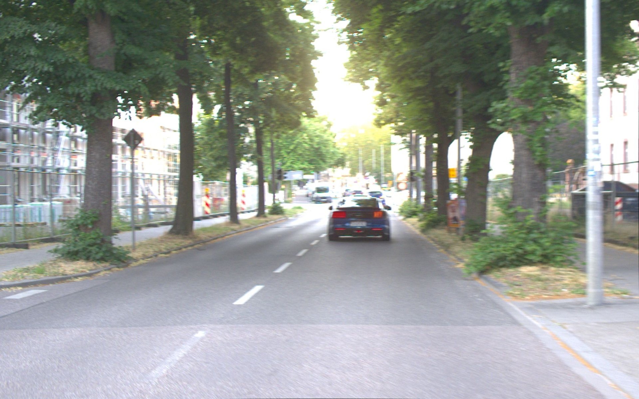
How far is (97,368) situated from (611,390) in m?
4.17

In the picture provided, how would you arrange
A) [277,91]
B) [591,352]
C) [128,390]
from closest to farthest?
[128,390] < [591,352] < [277,91]

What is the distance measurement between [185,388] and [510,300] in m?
7.67

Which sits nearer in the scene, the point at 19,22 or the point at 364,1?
the point at 19,22

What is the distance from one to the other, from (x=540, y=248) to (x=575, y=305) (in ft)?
12.9

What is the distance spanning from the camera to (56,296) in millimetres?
16852

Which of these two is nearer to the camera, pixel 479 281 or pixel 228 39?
pixel 479 281

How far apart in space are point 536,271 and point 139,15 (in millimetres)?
11962

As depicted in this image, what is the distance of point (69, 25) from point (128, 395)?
58.4 ft

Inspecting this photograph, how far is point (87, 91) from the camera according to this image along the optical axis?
23.0 meters

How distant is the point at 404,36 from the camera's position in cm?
4275

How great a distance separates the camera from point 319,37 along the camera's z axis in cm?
4848

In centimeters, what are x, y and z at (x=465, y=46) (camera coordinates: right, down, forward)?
(371, -372, 2863)

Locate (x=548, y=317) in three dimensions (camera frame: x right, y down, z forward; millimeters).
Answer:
(2675, 1401, 13183)

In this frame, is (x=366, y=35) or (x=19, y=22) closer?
(x=19, y=22)

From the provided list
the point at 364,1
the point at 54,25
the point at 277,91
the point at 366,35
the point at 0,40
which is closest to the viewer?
the point at 0,40

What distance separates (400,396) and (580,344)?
318 cm

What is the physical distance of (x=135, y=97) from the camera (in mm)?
24201

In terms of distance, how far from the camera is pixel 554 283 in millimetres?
16524

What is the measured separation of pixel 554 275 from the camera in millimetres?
17524

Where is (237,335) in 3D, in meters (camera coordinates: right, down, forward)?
(-0.80, 1.41, 11.47)

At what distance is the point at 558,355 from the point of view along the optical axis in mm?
10118

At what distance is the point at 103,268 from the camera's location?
21.9m
